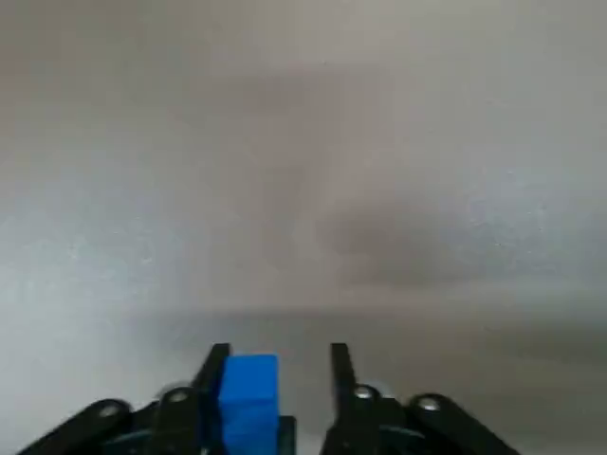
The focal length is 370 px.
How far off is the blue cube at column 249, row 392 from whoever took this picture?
Roughly 11.8 cm.
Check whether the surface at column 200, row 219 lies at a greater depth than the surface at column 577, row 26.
Yes
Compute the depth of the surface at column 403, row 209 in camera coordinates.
17.5 cm or so.
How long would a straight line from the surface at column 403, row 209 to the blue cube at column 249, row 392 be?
About 10.6 cm.
